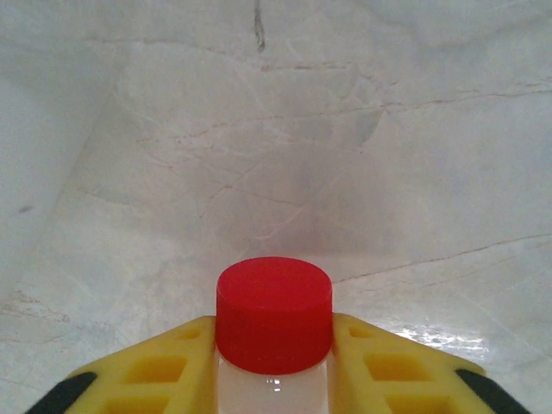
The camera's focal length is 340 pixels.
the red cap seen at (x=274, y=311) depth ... 8 centimeters
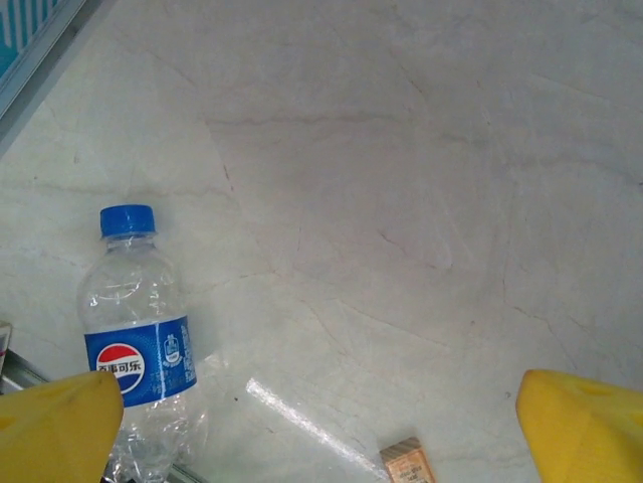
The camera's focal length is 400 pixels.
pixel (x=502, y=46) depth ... 27 centimeters
